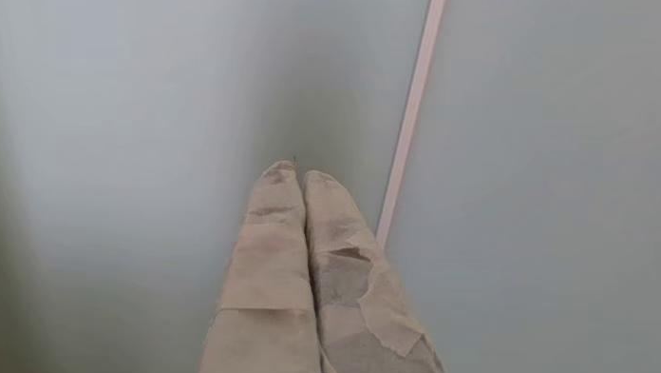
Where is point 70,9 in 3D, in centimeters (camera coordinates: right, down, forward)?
(-23.0, -15.7, 51.5)

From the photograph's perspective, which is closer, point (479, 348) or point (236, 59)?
point (236, 59)

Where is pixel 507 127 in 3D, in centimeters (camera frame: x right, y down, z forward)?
(15.9, -5.5, 60.2)

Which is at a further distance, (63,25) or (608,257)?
(608,257)

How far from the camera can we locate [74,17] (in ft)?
1.70

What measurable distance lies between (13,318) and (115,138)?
29.9cm

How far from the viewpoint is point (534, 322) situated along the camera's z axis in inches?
28.98

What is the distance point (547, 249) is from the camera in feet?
2.24

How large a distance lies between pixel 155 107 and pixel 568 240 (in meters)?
0.45

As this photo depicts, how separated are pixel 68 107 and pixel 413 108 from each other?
1.073 feet

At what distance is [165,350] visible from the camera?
2.404 feet

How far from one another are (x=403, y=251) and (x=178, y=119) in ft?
0.91

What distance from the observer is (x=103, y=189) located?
2.002 feet

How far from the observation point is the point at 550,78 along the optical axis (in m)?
0.58

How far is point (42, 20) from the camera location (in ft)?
1.70

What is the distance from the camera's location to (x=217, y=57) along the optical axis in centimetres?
54.7

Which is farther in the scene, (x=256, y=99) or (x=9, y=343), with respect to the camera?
(x=9, y=343)

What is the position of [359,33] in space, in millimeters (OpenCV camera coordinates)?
(20, -131, 544)

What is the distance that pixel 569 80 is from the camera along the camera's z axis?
0.58m

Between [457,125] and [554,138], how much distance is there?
3.67 inches

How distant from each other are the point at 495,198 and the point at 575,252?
0.12 m
